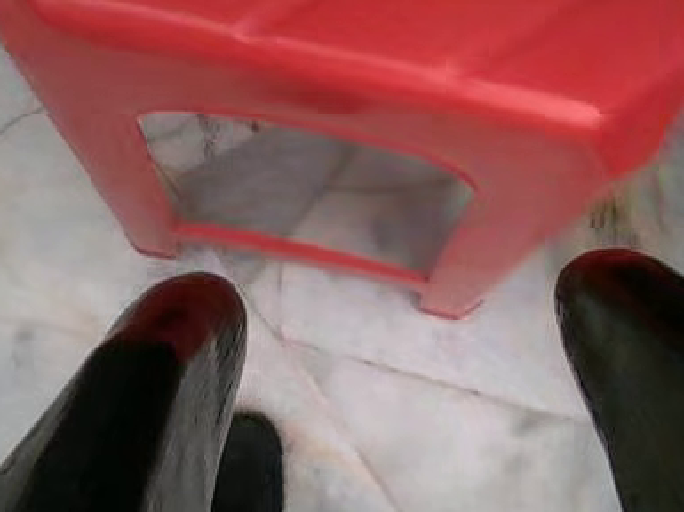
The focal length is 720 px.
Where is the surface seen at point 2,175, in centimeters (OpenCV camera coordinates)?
(-31.6, -7.5, 66.6)

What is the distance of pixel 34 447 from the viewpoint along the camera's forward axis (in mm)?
64

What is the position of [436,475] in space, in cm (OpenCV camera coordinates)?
(8.6, 20.2, 65.3)

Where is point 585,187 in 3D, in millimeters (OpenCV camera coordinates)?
(88, -24, 266)

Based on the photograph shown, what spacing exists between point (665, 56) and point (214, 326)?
0.205 metres

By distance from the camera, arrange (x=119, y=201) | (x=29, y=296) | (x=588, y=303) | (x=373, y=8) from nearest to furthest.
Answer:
(x=588, y=303) < (x=373, y=8) < (x=119, y=201) < (x=29, y=296)

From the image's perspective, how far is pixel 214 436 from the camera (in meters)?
0.090

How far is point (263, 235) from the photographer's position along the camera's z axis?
0.554m

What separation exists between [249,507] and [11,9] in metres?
0.428

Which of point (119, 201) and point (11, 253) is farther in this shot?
point (11, 253)

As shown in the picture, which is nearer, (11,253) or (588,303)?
(588,303)

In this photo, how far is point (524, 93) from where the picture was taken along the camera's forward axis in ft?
0.767

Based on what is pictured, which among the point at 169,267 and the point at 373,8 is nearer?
the point at 373,8

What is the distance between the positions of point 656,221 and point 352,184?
291 mm

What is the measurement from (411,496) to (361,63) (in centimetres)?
50.9

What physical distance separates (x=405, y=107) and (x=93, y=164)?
0.213 m

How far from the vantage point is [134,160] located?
14.63 inches

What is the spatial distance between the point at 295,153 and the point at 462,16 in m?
0.449

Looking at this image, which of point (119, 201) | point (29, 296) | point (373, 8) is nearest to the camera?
point (373, 8)

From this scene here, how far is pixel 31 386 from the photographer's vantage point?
64.6 centimetres

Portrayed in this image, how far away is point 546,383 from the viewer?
0.663 meters

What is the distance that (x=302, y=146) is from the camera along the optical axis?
2.206 feet

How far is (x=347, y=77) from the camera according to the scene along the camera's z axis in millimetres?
231
